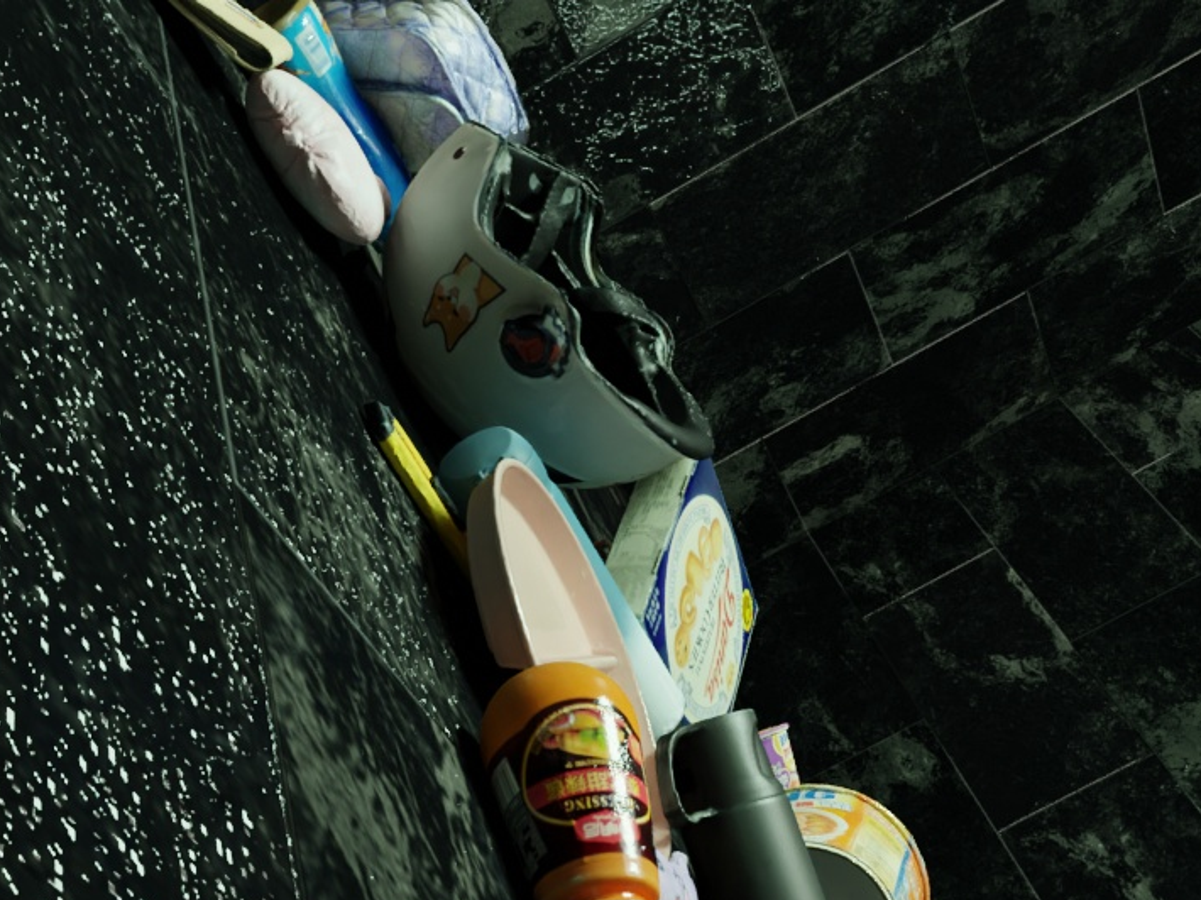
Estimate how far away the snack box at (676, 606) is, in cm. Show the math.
Opposite edges: (647, 478), (721, 715)
Real span across the view ≈ 17.8 cm
Span in the image = sqrt((721 - 647)^2 + (715 - 478)^2) = 248 px
Focal length ≈ 1550 px
Depth = focal length * real span / span in the image = 1550 * 17.8 / 248 = 111.2 cm
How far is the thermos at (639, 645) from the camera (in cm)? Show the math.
Opposite edges: (465, 439), (685, 720)
Real span across the view ≈ 21.9 cm
Span in the image = sqrt((685 - 465)^2 + (720 - 439)^2) = 357 px
Depth = focal length * real span / span in the image = 1550 * 21.9 / 357 = 95.1 cm
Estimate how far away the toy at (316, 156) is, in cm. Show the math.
Opposite edges: (262, 71), (370, 244)
Real span across the view ≈ 13.0 cm
Span in the image = sqrt((370 - 262)^2 + (244 - 71)^2) = 204 px
Depth = focal length * real span / span in the image = 1550 * 13.0 / 204 = 98.8 cm
